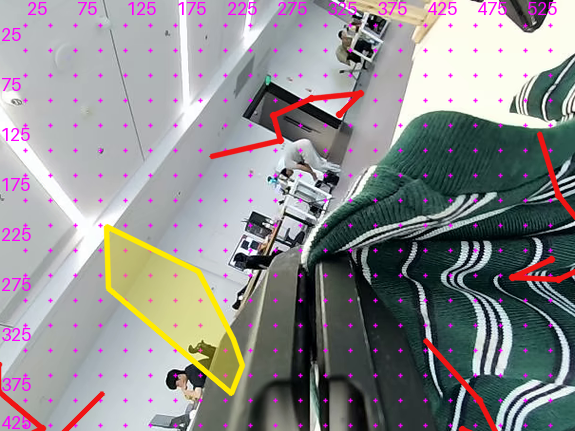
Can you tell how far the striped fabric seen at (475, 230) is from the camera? ~0.089 metres
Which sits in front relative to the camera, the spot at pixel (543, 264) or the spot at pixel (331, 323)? the spot at pixel (331, 323)
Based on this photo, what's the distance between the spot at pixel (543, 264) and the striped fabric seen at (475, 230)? ~0.031 metres
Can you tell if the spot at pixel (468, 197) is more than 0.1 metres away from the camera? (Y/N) N
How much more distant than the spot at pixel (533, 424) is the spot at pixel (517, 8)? ~0.116 metres
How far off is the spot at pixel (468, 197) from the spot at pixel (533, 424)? ~0.074 metres
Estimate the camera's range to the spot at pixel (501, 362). ~0.085 metres
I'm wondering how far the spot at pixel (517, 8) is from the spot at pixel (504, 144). ~0.200 metres
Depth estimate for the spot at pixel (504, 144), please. ~0.073 metres
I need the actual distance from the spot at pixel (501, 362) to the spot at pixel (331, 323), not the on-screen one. ~0.067 metres
